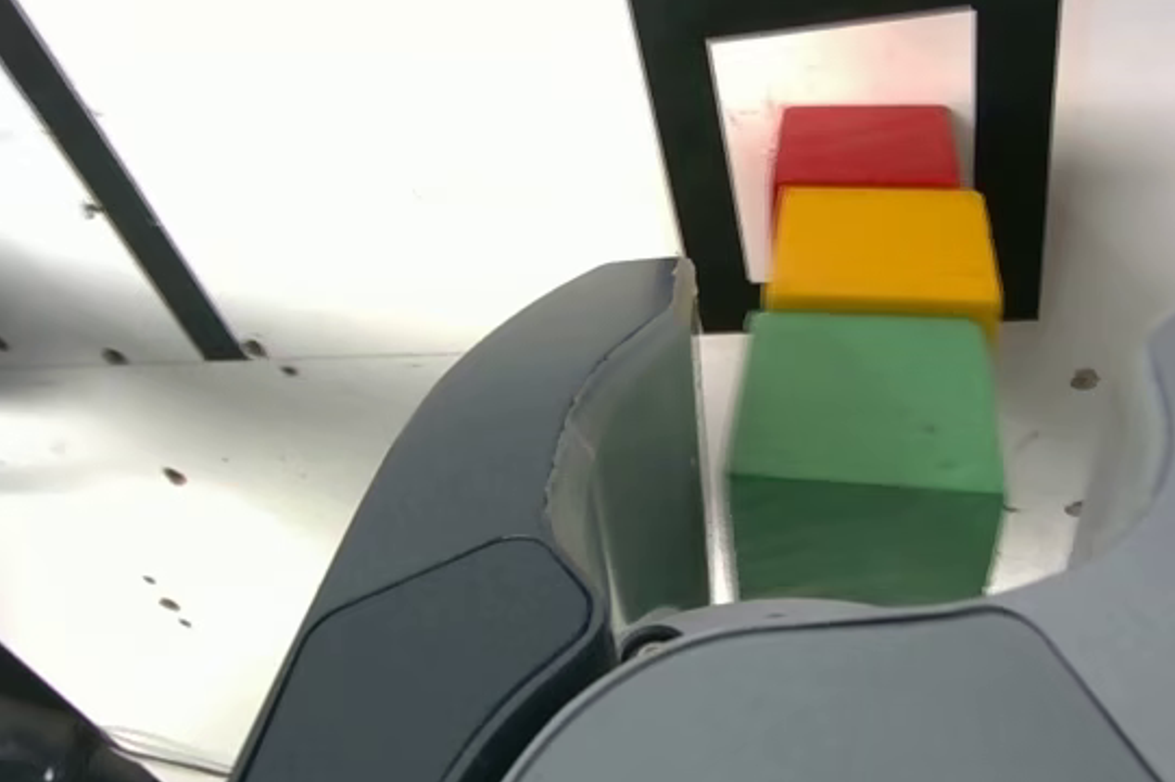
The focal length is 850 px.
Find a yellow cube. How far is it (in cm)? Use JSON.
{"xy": [856, 250], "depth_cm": 15.8}
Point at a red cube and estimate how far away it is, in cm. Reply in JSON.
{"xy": [843, 146], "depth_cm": 19.1}
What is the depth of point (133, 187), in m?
0.265
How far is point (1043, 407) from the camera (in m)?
0.255
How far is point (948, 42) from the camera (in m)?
0.195
